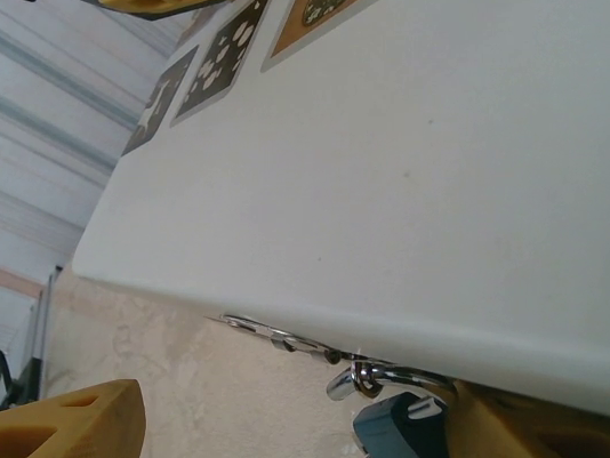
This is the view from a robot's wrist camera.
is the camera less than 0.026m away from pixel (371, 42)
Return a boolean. False
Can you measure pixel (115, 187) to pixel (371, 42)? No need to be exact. 0.12m
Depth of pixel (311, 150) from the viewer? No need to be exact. 0.06m
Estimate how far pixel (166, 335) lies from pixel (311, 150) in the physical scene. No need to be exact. 0.24m
